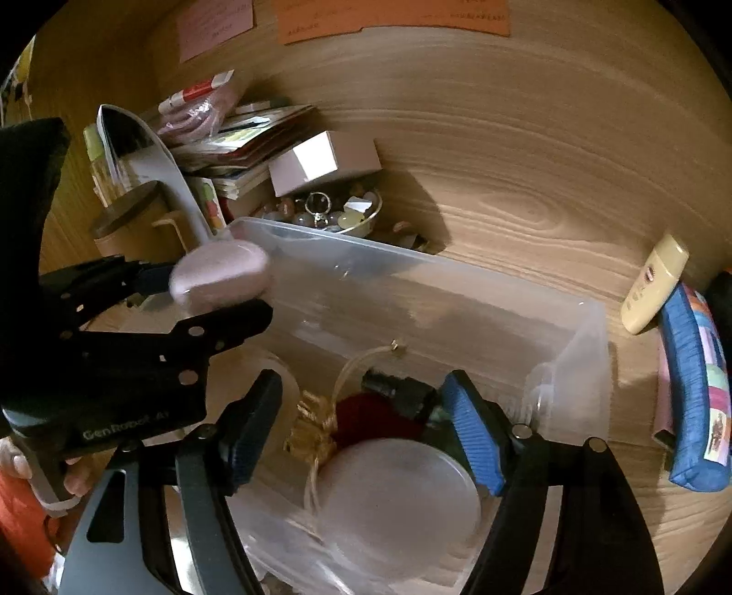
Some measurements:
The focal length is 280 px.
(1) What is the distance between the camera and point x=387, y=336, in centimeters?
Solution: About 20 cm from the camera.
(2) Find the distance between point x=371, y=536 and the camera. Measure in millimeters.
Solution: It's about 87 mm away.
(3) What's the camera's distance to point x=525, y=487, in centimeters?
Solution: I'd estimate 5 cm.
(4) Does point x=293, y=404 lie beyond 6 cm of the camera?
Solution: yes
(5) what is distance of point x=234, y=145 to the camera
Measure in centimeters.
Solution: Close to 17 cm.
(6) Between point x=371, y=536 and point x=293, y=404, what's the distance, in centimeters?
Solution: About 8 cm apart.
